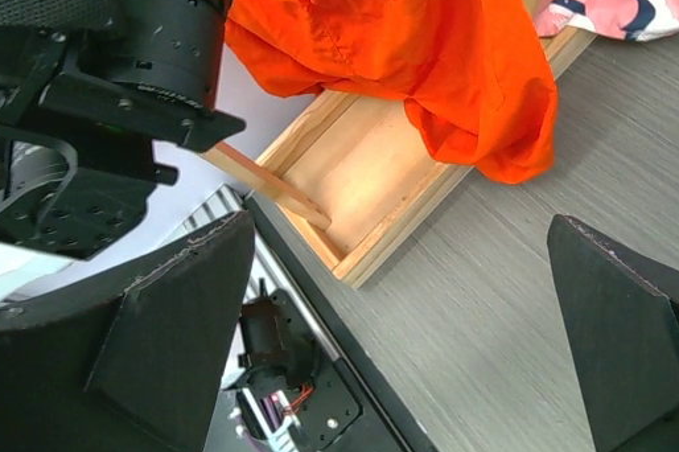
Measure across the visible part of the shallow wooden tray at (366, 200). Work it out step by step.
Actual size ≈ 21.3 cm
Edge pixels: (298, 233), (406, 122)
Size in the image = √((406 - 298)² + (233 - 122)²) = 155 px
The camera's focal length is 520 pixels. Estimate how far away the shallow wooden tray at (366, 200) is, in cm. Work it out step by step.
Distance = focal length × actual size / size in the image = 520 × 21.3 / 155 = 71.5 cm
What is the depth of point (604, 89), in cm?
65.0
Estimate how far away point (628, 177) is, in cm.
59.3
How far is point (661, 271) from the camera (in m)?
0.098
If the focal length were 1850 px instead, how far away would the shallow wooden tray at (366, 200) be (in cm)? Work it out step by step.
Distance = focal length × actual size / size in the image = 1850 × 21.3 / 155 = 254.2 cm
